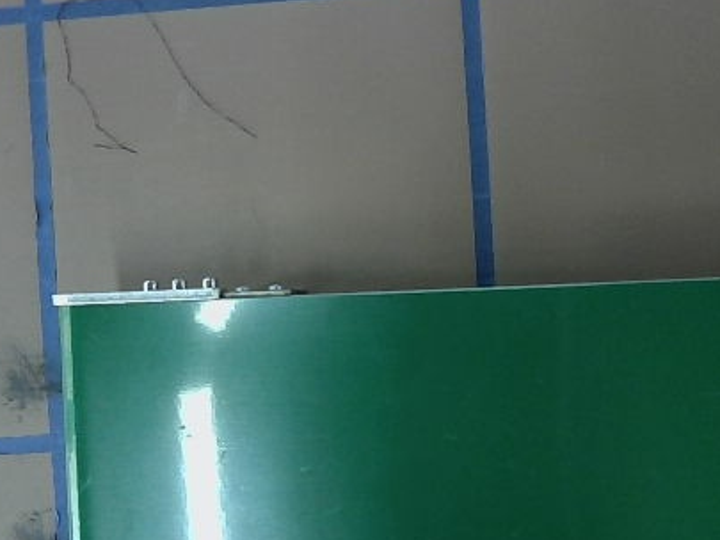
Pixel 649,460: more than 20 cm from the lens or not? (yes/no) yes
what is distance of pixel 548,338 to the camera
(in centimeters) 38.1 cm
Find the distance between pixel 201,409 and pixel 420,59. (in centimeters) 22.2 cm
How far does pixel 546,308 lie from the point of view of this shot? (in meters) 0.382 m
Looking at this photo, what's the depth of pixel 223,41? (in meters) 0.460 m
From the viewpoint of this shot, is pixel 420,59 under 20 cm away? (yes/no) no
